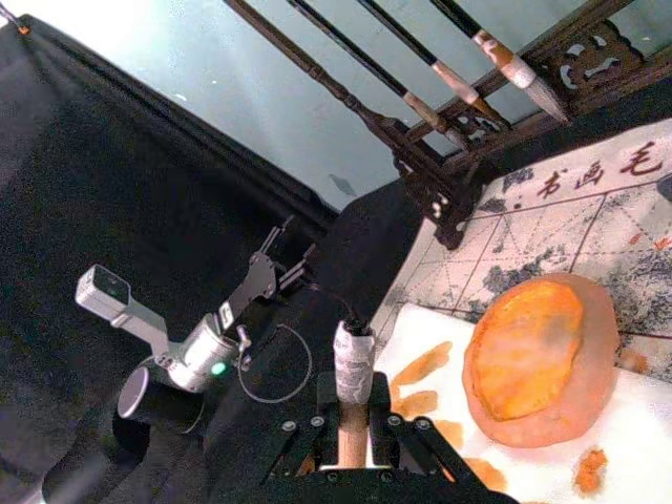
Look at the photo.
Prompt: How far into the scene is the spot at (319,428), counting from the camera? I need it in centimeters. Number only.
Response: 14.4

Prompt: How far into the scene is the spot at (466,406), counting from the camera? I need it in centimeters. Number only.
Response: 27.0

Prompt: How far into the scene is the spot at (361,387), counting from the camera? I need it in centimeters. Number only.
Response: 15.0

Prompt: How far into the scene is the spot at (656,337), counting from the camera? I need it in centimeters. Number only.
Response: 19.2

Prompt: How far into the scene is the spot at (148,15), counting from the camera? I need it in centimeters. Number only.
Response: 68.8

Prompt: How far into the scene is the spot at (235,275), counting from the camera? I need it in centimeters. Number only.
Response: 97.0

